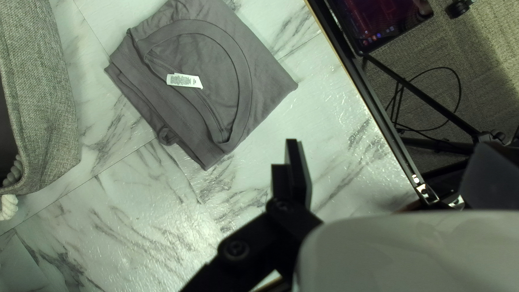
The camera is 0.485m above the table.
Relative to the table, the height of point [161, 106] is 0.022m.
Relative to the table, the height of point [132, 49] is 0.028m.
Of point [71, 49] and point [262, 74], point [262, 74] is higher.
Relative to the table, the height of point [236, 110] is 0.024m.
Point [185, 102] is 0.028m above the table.
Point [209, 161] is 0.025m above the table.
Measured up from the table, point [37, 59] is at 0.077m.
